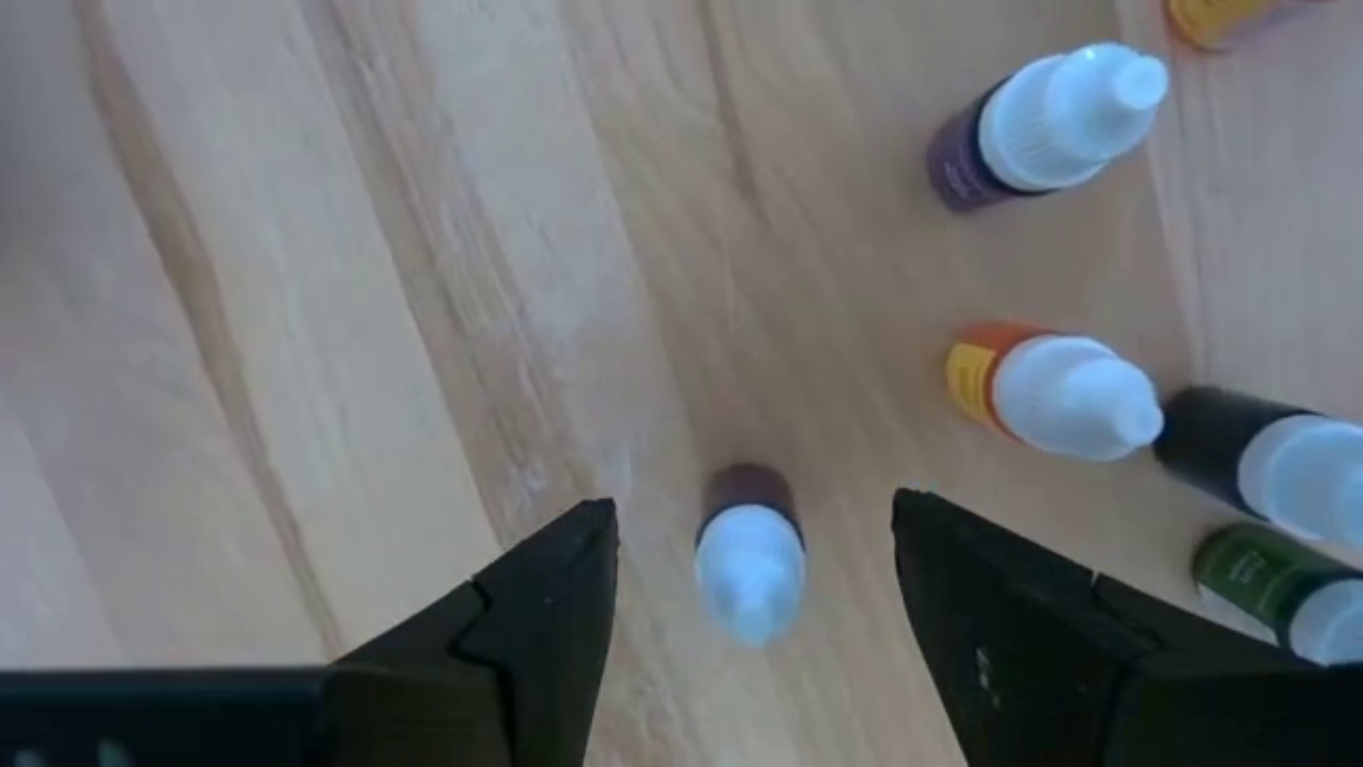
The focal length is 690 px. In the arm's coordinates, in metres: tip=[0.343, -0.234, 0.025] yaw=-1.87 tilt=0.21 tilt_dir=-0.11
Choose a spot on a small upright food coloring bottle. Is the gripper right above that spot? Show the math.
Small upright food coloring bottle: at (744, 565)
Spot straight below the gripper: (750, 505)
Error right in the image ≈ -0.001 m
Error up in the image ≈ -0.007 m
Image right, in the arm's axes = (cos(yaw), sin(yaw)) = (cos(-1.87), sin(-1.87)) = (-0.295, -0.956)
Image up, in the arm's axes = (-sin(yaw), cos(yaw)) = (0.956, -0.295)
Move = error right × image right + error up × image up = -0.001 × (-0.295, -0.956) + (-0.007) × (0.956, -0.295) = (-0.006, 0.003) m
Goal = tip + move = (0.343, -0.234) + (-0.006, 0.003) = (0.337, -0.231) m
Distance to move = √((-0.006)² + 0.003²) = 0.007 m
Lined up (within 0.02 m)? 0.007 < 0.02, so yes
